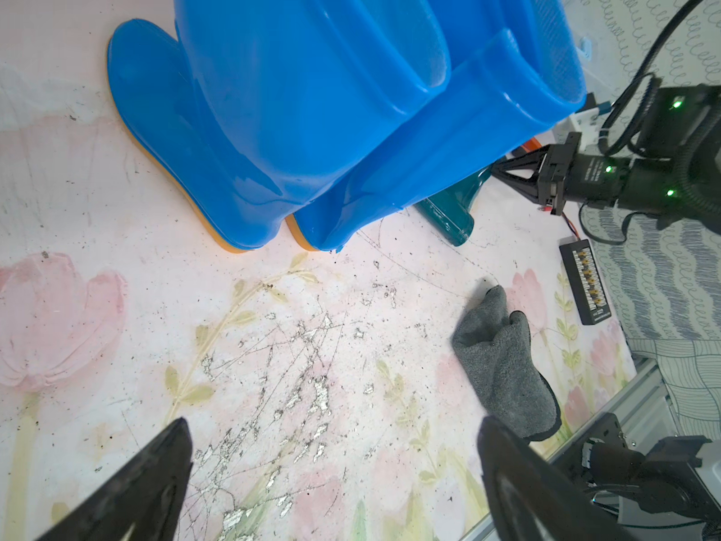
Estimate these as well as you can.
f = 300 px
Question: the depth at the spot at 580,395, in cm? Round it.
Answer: approximately 56 centimetres

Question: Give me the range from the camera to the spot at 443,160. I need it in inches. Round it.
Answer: approximately 8 inches

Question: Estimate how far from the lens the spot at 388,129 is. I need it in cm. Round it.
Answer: approximately 13 centimetres

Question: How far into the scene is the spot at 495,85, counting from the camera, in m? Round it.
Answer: approximately 0.15 metres

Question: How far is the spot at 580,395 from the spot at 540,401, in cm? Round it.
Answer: approximately 19 centimetres

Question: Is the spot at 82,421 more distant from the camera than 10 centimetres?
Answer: yep

